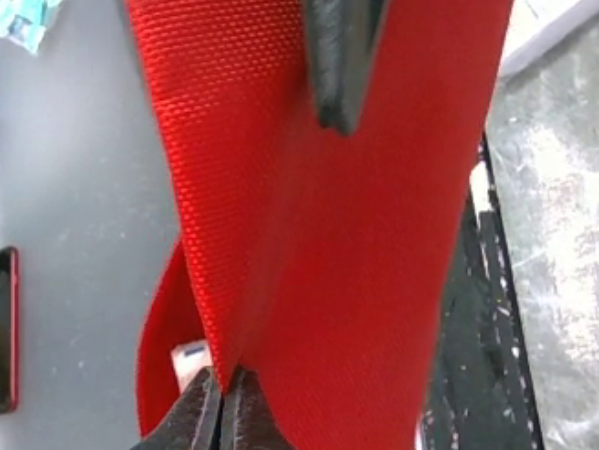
Operator: Along the camera's optical axis, how much farther is point <484, 449> than point <192, 52> (m)?
Robot: The distance from the camera to point <484, 449> exceeds that to point <192, 52> by 0.262 metres.
Operator: Tell me how far into the scene point <587, 150> sits, measured from the camera. Report lengths in m.
Robot: The distance between the lens and point <587, 150> is 0.391 metres.
Operator: distance camera point <567, 158>
Report lengths in m.
Robot: The camera depth at point <567, 158> is 0.396 metres.
Operator: Can you tell how far point <61, 203> is from the camera (m)?
Robot: Seen from the camera, point <61, 203> lies at a depth of 0.645 metres.
Operator: the depth at point <61, 119> (m)?
Robot: As far as I can tell, point <61, 119> is 0.672 metres from the camera.
Operator: Guess how far point <128, 141> is from the lens. Report lengths in m.
Robot: As far as I can tell, point <128, 141> is 0.607 metres from the camera.
